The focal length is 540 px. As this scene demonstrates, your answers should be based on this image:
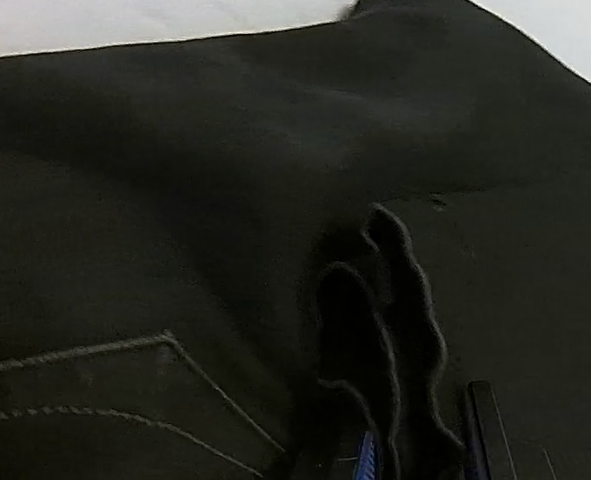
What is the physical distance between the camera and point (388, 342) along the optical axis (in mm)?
122

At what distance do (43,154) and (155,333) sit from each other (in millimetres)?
47

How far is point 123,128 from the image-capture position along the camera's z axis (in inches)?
4.55

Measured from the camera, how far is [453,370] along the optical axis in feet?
0.400

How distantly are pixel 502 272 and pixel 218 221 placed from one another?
7.7 centimetres

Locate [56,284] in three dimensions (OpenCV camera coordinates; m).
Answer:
(-0.051, 0.009, 0.106)

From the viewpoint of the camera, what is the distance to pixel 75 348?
0.341ft

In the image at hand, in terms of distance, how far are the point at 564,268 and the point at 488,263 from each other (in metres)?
0.033

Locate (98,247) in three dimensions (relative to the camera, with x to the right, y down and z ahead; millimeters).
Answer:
(-44, 1, 112)

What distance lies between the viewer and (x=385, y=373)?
0.388ft

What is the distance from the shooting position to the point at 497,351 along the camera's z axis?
13.0 centimetres

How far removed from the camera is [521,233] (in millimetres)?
147

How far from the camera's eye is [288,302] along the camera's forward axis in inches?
5.00

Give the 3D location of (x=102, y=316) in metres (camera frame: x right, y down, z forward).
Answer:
(-0.042, 0.015, 0.109)

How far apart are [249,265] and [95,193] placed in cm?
4.0

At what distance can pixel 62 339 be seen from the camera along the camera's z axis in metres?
0.103

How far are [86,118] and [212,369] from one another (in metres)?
0.063
